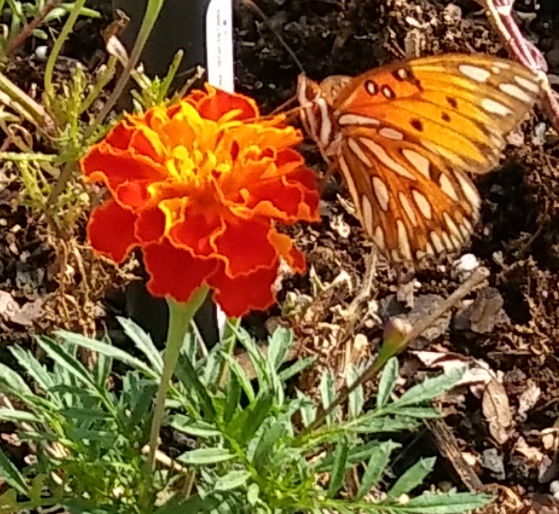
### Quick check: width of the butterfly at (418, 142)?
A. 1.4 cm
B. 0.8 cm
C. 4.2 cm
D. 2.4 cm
C

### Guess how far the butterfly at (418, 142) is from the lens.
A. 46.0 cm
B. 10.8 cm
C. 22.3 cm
A

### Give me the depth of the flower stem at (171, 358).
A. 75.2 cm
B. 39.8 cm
B

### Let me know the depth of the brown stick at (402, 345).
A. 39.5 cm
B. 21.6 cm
A

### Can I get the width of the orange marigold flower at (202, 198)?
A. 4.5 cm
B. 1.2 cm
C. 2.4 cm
A

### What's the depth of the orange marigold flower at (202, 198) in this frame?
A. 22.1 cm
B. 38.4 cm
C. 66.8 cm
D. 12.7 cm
B

